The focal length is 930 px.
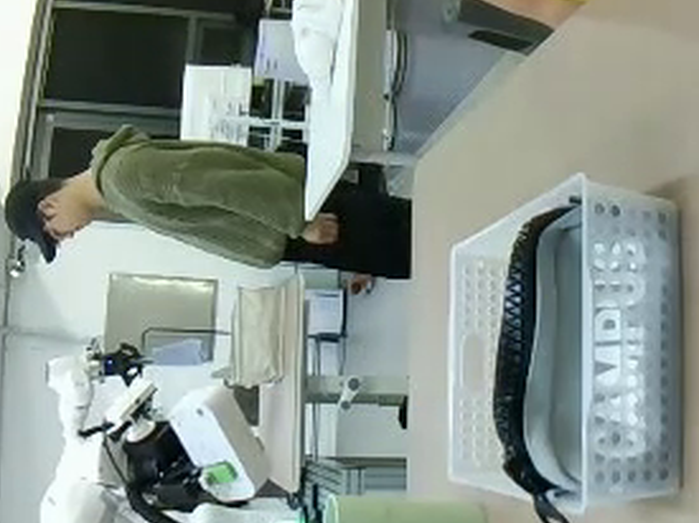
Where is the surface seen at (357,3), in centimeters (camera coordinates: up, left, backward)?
(34.4, -0.7, -120.4)

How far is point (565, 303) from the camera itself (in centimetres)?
51.9

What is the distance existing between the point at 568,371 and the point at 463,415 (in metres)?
0.20

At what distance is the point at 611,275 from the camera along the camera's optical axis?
50.1cm

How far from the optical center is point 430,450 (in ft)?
3.17

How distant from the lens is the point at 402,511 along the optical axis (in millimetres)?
775

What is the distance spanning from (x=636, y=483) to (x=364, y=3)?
873 millimetres

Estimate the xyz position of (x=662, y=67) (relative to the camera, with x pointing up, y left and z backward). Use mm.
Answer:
(123, -193, -547)

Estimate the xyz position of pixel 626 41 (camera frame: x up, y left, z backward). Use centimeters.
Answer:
(14.9, -18.4, -59.1)

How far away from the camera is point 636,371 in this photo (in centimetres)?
50.0

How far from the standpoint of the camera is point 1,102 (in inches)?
159.50

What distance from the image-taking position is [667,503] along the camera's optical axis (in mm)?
515

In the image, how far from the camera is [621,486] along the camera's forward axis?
48.7 centimetres

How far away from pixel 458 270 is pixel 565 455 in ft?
0.73

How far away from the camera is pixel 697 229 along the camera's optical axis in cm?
50.2

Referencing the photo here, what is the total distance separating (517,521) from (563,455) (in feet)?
0.81
